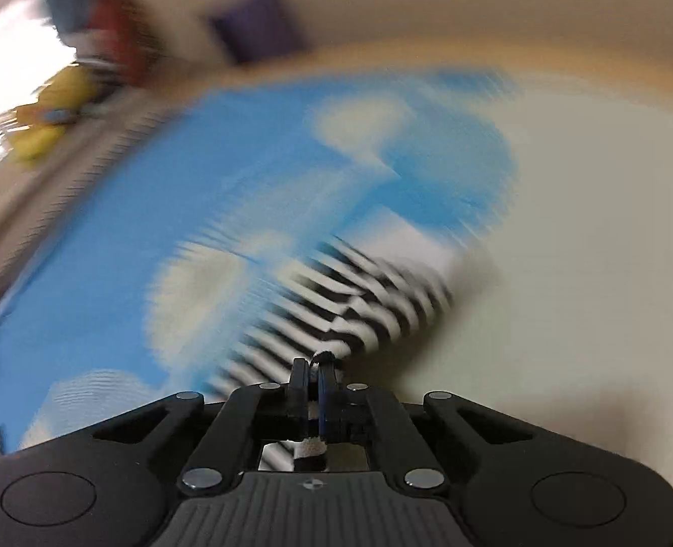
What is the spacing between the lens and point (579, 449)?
0.193ft

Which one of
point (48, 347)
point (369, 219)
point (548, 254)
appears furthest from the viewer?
point (48, 347)

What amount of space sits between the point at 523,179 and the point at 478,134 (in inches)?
3.64

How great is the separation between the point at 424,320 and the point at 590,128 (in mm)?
276

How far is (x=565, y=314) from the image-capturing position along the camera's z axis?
0.680 feet

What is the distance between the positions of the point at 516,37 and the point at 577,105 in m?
0.46

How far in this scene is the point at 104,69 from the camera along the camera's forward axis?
37.58 inches

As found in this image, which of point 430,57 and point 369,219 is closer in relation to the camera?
point 369,219

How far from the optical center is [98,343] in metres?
0.38

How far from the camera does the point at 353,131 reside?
458 mm

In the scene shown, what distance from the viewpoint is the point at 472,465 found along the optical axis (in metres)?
0.06

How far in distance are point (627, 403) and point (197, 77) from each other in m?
1.34

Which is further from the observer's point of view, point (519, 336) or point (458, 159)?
point (458, 159)

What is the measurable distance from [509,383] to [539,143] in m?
0.24

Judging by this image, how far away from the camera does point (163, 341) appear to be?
0.33 metres

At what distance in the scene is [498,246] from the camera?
26.4cm

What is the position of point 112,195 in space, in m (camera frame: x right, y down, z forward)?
(-0.477, -0.172, 0.699)

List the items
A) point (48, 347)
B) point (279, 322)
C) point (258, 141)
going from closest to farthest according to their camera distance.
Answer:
point (279, 322) < point (48, 347) < point (258, 141)

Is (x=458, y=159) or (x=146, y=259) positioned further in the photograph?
(x=146, y=259)

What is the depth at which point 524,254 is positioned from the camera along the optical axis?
9.82 inches

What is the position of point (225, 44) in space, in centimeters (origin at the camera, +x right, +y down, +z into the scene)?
(-31.4, -67.5, 93.0)

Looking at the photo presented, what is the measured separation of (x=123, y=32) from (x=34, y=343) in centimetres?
97.3

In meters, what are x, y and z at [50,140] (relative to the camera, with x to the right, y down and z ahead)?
(-0.842, -0.404, 0.835)
